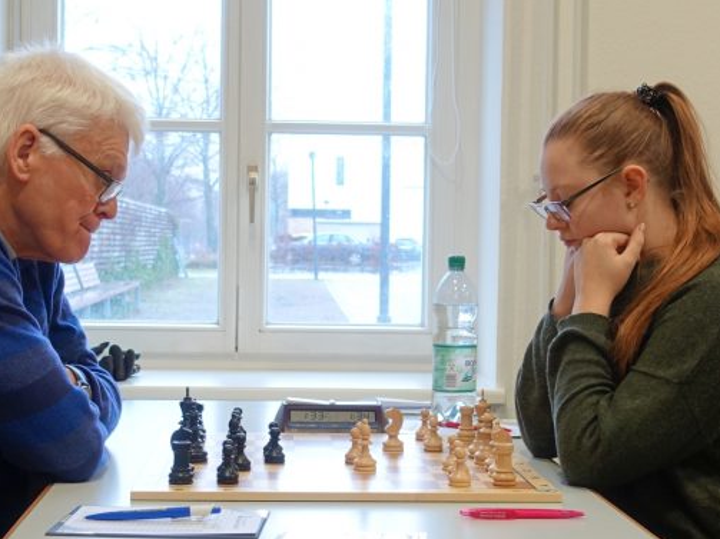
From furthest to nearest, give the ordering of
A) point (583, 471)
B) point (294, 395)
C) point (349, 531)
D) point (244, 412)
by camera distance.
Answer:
point (294, 395)
point (244, 412)
point (583, 471)
point (349, 531)

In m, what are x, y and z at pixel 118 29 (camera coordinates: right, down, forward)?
(-0.78, -0.78, 3.01)

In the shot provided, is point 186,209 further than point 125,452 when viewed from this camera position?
Yes

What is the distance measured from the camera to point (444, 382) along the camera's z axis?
7.06 ft

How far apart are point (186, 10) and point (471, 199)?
1.10 metres

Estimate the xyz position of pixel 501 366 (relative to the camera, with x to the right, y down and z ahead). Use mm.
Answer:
(410, 282, 2724)

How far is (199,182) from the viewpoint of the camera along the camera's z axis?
300 cm

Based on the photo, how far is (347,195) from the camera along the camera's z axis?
3.03 metres

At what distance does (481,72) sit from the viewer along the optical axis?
2.96 meters

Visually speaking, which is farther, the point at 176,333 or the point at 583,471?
the point at 176,333

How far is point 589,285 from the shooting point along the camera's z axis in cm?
161

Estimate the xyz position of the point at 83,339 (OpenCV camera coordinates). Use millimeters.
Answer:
(-571, 145, 1923)

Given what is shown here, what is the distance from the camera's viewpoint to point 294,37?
3016mm

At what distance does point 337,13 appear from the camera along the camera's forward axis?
304 centimetres

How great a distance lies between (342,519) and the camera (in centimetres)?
124

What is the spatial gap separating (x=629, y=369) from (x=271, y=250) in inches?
66.1

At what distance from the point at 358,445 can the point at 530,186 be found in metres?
1.38

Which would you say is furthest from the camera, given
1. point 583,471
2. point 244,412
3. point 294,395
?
point 294,395

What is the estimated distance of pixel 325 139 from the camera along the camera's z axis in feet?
9.93

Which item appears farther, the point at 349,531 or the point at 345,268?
the point at 345,268

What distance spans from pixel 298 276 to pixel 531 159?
84cm

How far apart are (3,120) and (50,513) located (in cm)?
67

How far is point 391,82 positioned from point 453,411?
123cm
